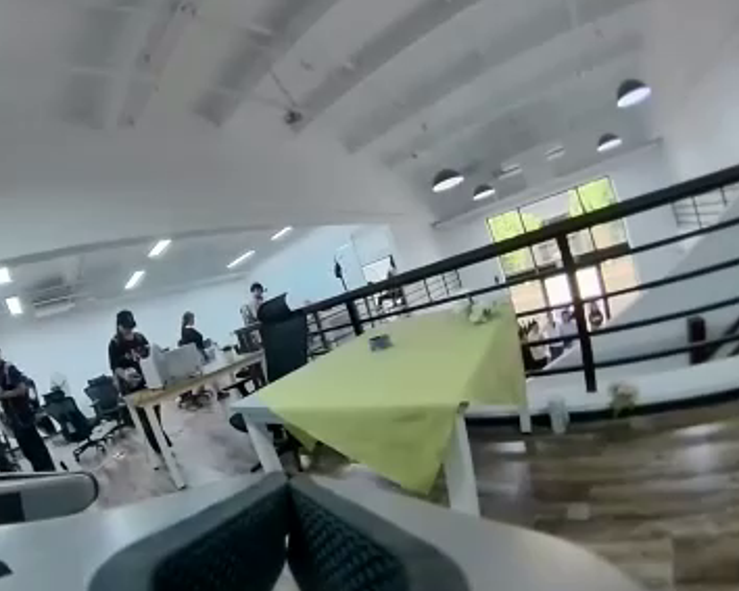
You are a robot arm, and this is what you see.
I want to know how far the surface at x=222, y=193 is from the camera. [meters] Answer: 3.286
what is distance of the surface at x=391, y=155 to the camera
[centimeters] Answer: 632.5
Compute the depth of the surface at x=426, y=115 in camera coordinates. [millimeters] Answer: 5237
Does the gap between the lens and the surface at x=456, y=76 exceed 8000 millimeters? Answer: no
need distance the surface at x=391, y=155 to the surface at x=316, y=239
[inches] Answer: 90.6
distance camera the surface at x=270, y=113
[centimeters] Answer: 391.9
